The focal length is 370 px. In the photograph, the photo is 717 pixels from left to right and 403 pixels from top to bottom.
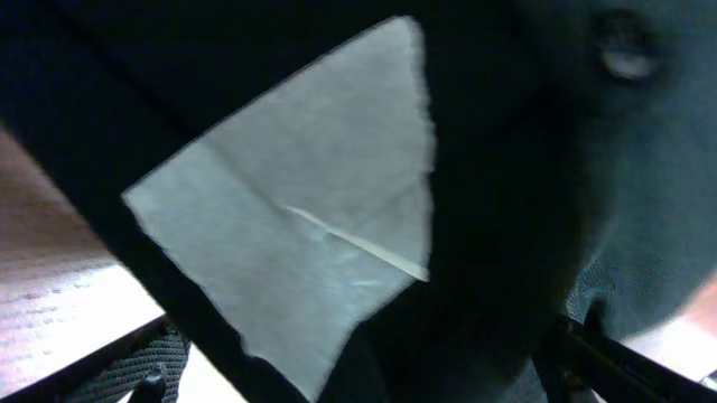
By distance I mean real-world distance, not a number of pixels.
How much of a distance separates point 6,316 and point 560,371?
14.0cm

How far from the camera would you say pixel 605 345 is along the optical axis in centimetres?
7.1

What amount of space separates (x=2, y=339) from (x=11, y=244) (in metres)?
0.029

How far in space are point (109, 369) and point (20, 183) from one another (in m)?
0.053

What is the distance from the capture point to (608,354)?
0.225 feet

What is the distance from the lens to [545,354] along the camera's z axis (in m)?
0.089

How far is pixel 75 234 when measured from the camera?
9.5 cm

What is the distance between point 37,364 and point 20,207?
0.049 metres

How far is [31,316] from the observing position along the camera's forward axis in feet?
0.321

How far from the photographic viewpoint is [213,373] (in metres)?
0.134

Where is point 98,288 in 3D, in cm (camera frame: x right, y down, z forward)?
(-7.5, 2.5, 10.3)

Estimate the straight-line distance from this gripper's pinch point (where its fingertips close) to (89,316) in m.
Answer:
0.079

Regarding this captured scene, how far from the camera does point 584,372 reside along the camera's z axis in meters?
0.075

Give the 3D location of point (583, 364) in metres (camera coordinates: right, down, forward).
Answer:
(0.046, 0.034, 0.075)

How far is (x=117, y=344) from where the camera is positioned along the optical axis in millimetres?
72

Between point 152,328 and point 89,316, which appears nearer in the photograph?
point 152,328

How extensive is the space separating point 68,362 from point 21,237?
0.140 ft

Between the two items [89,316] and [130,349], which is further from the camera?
[89,316]

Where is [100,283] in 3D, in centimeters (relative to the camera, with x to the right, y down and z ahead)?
(-7.4, 2.3, 10.3)

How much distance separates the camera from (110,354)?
0.225 ft

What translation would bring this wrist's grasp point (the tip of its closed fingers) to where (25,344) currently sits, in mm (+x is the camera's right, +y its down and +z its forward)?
(-92, 6, 5)
